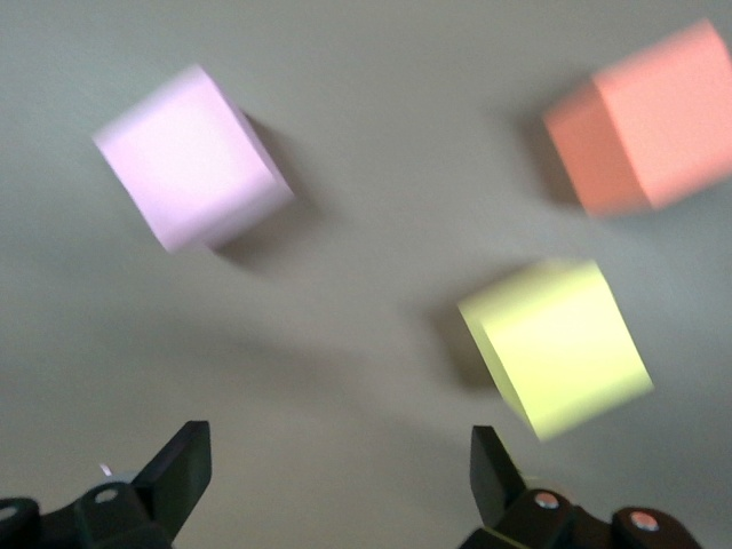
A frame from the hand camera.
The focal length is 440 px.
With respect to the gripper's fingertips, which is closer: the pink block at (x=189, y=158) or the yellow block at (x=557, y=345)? The yellow block.
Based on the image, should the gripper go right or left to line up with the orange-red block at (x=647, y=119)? Right.
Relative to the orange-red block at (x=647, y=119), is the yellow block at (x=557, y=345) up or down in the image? Down.
